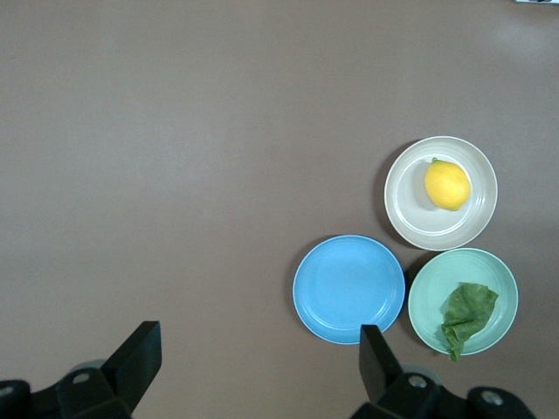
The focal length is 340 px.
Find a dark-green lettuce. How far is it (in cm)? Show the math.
Location: (468, 312)
Endpoints: (444, 338), (487, 287)
Size in the image = √((487 - 444)² + (338 - 287)²) = 67 px
Physical size ≈ 11.9 cm
Distance = focal length · physical size / size in the image = 340 · 11.9 / 67 = 60.4 cm
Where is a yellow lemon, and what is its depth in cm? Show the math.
Location: (447, 184)
Endpoints: (441, 207), (453, 163)
Size in the image = √((453 - 441)² + (207 - 163)²) = 46 px
Physical size ≈ 7.4 cm
Distance = focal length · physical size / size in the image = 340 · 7.4 / 46 = 54.7 cm
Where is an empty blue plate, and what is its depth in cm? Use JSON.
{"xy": [348, 289], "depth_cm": 61.3}
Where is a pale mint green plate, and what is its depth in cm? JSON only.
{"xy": [429, 319], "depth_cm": 61.5}
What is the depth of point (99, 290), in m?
0.616
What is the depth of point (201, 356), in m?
0.629
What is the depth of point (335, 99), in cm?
58.9
